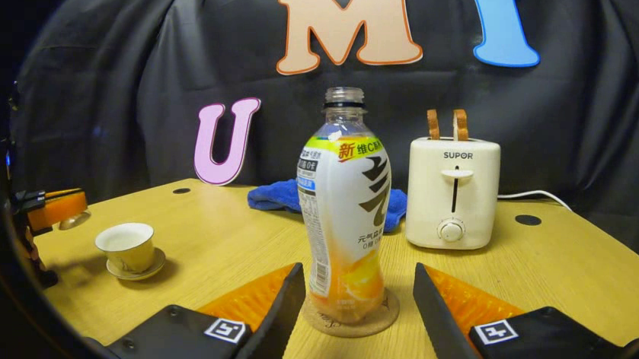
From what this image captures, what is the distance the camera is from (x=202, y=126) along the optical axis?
74.5 centimetres

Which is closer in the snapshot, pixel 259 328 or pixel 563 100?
pixel 259 328

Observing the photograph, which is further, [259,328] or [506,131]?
[506,131]

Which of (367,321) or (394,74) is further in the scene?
(394,74)

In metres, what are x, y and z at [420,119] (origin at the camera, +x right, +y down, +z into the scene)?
(0.213, -0.145, 0.473)

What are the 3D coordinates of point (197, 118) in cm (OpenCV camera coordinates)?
(-44.9, -23.6, 77.9)

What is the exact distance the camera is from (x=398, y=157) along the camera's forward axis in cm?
51.8

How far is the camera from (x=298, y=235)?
387mm

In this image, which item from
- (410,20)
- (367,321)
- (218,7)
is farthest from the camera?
(218,7)

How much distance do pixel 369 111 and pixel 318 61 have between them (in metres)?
0.20

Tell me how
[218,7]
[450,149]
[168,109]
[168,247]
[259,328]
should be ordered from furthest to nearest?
[168,109] → [218,7] → [168,247] → [450,149] → [259,328]

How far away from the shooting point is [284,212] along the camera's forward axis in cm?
49.5

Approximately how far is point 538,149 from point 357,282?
0.51 meters

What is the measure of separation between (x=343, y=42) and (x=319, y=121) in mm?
229

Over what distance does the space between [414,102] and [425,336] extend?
1.577 ft

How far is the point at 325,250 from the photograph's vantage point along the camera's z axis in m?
0.15

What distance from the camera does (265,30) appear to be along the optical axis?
0.58 meters

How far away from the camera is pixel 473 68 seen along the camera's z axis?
38.3 centimetres

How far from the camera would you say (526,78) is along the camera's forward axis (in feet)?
1.07

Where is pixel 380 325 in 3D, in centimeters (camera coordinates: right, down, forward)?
(4.3, 13.9, 16.5)

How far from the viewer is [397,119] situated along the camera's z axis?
0.50 metres

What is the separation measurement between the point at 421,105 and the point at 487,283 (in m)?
0.41

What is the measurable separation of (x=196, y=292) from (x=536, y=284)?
366 mm
